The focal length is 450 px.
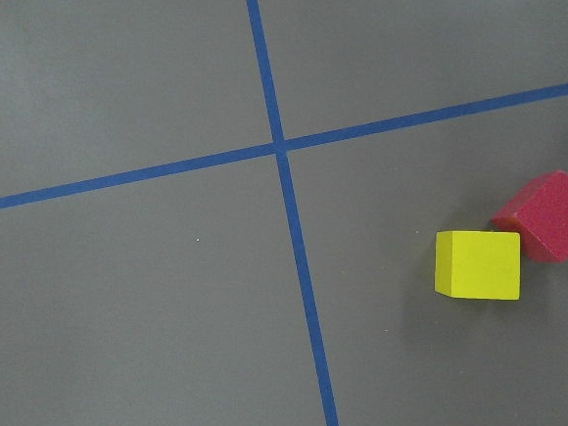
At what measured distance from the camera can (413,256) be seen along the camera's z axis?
0.385 meters

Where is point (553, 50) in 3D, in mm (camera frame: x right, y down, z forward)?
(233, -140, 386)

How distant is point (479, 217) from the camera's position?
0.382 m

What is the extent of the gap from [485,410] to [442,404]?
0.035 m

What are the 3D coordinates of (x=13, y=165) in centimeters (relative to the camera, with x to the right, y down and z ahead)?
(-24.8, -4.3, 42.1)

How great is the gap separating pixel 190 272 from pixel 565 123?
0.347 metres

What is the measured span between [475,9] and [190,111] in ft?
0.875

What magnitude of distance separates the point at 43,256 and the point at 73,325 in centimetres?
6.8

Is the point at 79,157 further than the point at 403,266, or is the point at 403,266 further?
the point at 79,157

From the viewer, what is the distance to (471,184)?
384 millimetres

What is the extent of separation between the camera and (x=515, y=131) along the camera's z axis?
0.384 metres

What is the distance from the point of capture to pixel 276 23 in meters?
0.408

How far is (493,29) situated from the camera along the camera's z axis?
15.42 inches

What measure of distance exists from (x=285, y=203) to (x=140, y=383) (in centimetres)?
20.1

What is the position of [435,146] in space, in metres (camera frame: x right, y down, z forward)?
(0.130, -0.057, 0.389)

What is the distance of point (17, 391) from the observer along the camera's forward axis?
1.336 feet

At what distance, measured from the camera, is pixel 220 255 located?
399mm

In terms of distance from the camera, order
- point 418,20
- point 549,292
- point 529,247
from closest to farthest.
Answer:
point 529,247 < point 549,292 < point 418,20

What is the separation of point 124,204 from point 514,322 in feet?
1.149

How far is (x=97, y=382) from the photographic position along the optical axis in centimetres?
40.1

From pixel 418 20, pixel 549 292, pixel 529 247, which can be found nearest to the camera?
pixel 529 247

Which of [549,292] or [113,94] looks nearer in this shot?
[549,292]

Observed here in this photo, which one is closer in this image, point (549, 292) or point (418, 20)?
point (549, 292)
